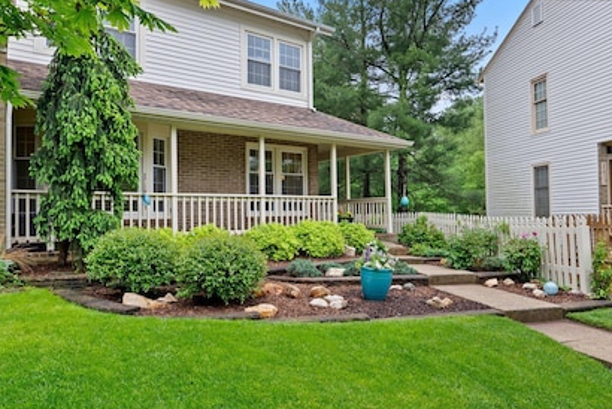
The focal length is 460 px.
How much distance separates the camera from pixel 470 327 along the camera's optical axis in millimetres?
4662

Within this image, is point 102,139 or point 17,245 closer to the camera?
point 102,139

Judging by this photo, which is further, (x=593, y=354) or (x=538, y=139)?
(x=538, y=139)

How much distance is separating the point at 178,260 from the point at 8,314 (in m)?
1.87

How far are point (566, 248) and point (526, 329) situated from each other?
9.28 ft

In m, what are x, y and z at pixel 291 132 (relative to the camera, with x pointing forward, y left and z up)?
(11.13, 0.31, 1.76)

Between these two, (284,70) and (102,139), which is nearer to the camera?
(102,139)

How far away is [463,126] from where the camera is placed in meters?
19.8

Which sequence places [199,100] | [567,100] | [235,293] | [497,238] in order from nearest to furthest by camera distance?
1. [235,293]
2. [497,238]
3. [199,100]
4. [567,100]

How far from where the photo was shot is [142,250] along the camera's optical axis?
6.02 m

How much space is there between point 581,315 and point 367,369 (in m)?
3.73

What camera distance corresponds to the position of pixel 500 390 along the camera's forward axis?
338cm

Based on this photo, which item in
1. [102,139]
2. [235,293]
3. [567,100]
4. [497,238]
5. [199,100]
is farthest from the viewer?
[567,100]

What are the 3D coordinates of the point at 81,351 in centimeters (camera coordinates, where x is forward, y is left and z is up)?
(370, 175, -115)

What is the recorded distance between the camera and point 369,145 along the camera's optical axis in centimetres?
1295

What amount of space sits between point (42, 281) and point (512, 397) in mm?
6072

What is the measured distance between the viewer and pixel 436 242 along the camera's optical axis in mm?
10479

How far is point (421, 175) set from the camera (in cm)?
2153

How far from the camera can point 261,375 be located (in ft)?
11.0

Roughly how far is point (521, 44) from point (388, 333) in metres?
15.2

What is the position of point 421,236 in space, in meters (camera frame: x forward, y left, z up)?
(11.02, -2.85, -0.78)

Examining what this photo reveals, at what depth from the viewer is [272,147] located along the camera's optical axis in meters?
13.2

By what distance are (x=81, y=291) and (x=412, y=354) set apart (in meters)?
4.55
